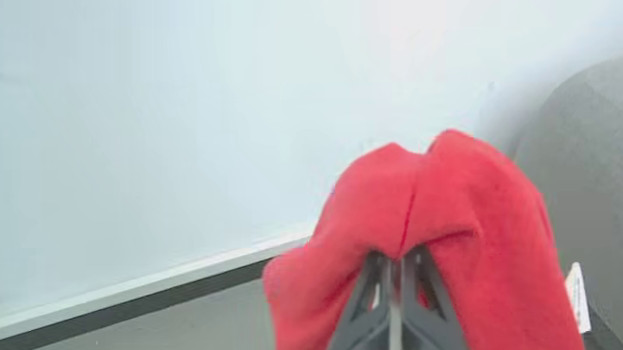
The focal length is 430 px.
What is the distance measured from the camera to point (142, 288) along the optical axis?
0.577m

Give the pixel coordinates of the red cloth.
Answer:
[476, 280]

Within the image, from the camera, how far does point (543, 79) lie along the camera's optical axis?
0.606m

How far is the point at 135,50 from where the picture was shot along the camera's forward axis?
0.419m

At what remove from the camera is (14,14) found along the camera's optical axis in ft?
1.235

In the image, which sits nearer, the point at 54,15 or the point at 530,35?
the point at 54,15

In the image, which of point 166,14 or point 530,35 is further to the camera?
point 530,35

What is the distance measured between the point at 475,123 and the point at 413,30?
0.644 ft

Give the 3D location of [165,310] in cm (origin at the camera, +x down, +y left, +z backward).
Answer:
(18.9, 20.0, -61.2)

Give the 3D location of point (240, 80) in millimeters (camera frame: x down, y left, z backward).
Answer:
(-96, 71, -467)

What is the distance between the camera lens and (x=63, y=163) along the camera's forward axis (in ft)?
1.506

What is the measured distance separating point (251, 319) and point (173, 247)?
14.0 cm

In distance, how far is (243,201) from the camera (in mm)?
563

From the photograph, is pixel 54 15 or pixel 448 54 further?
pixel 448 54

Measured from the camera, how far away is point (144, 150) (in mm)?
479

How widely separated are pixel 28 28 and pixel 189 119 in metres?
0.147

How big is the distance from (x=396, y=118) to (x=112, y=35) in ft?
1.065

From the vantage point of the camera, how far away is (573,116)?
458 mm
